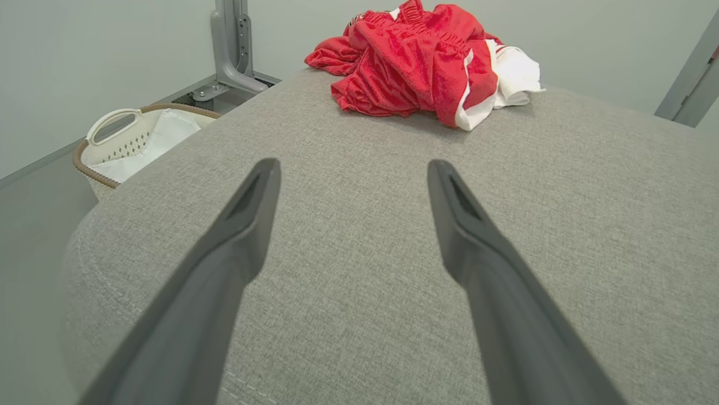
Tell me the actual length of the garment located at (x=418, y=58).
[A] 12.5 centimeters
[B] 109.4 centimeters
[C] 53.1 centimeters
[D] 25.8 centimeters
Answer:
[D] 25.8 centimeters
distance from camera to the basket located at (x=126, y=141)?
[A] 99.2 centimeters
[B] 69.4 centimeters
Answer:
[B] 69.4 centimeters
distance camera the garment located at (x=418, y=58)
[A] 32.1 centimeters
[B] 68.6 centimeters
Answer:
[A] 32.1 centimeters
